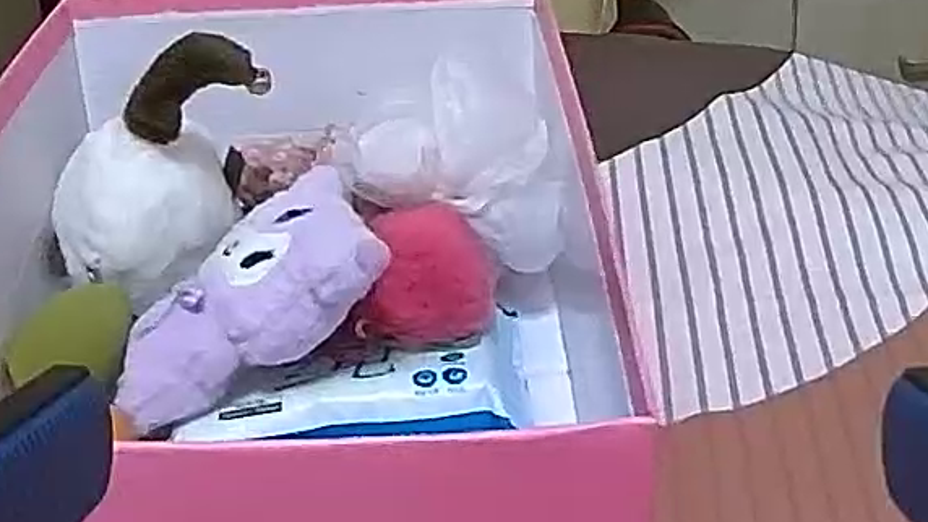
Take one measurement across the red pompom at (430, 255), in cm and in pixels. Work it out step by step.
Actual size ≈ 5.1 cm
Edge pixels: (419, 346), (437, 203)
Size in pixels = √((437 − 419)² + (346 − 203)²) = 144 px
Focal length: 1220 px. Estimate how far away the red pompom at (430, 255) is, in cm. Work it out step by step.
Depth = focal length × actual size ÷ size in pixels = 1220 × 5.1 ÷ 144 = 43.2 cm
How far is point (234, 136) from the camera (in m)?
0.521
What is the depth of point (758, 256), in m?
0.496
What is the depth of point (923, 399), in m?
0.125
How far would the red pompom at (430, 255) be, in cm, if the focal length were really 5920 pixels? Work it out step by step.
Depth = focal length × actual size ÷ size in pixels = 5920 × 5.1 ÷ 144 = 209.7 cm
